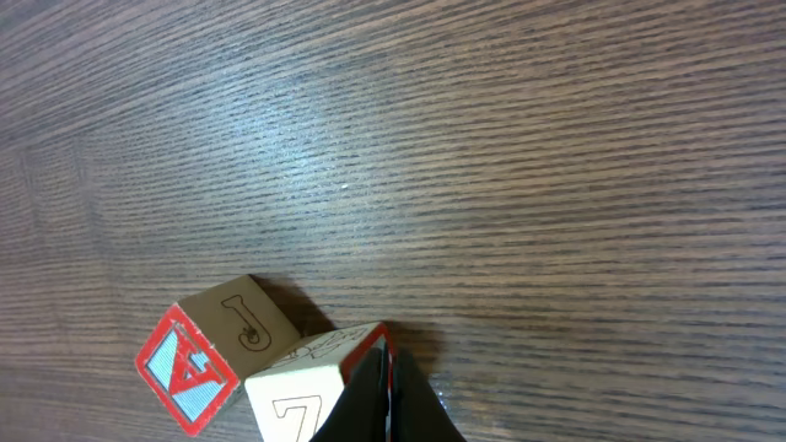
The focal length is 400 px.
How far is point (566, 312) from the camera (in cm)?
10.1
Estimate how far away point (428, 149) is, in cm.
10.9
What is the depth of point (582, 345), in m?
0.101
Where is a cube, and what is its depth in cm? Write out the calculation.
Pixel: (225, 332)
Endpoints: (173, 306), (241, 379)
Apparent size = sqrt((241 - 173)^2 + (379 - 306)^2) = 100 px
Physical size ≈ 2.8 cm
Depth = focal length * physical size / apparent size = 400 * 2.8 / 100 = 11.2 cm
